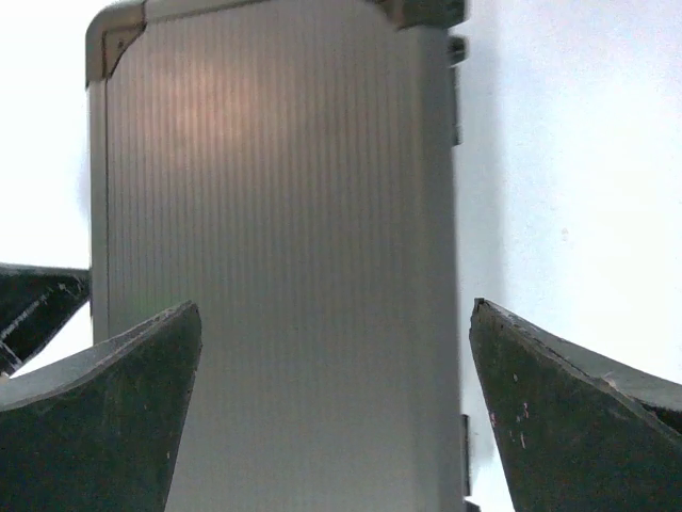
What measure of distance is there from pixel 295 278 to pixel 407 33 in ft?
0.416

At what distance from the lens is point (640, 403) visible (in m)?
0.069

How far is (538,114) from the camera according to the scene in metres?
0.288

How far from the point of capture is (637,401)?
0.229 ft

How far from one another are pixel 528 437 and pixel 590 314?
0.204m

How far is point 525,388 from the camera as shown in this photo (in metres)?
0.106

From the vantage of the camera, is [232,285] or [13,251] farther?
[13,251]

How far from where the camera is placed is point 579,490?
0.275 feet

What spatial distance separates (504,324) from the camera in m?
0.121

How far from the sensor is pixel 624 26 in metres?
0.276

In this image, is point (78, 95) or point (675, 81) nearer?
point (675, 81)

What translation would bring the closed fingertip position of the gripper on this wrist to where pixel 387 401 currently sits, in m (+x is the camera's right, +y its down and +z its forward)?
(0.024, 0.050, 0.064)

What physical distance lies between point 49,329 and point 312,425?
170 mm

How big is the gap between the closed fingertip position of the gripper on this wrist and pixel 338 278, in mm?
71

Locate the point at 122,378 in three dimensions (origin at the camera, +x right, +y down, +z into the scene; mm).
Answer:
(-45, 25, 93)

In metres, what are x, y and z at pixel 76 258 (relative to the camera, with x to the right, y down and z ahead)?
(-0.222, 0.002, 0.380)

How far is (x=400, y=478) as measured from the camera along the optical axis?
0.211m

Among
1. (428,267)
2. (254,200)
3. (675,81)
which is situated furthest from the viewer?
(675,81)

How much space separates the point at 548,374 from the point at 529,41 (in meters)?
0.264

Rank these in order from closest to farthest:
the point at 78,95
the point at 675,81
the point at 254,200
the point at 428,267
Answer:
the point at 428,267 < the point at 254,200 < the point at 675,81 < the point at 78,95

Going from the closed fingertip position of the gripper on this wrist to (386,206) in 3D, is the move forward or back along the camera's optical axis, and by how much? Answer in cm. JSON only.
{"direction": "forward", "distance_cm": 6.5}

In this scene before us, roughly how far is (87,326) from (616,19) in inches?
17.29

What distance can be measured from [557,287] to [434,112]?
0.144 m

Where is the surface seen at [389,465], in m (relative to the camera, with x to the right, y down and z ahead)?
(0.022, 0.097, 0.212)

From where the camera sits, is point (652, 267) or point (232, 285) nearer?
point (232, 285)

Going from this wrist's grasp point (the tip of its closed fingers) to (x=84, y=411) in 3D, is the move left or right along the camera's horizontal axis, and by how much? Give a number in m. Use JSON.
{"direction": "left", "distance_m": 0.043}

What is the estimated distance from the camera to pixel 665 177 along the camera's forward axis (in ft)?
0.884
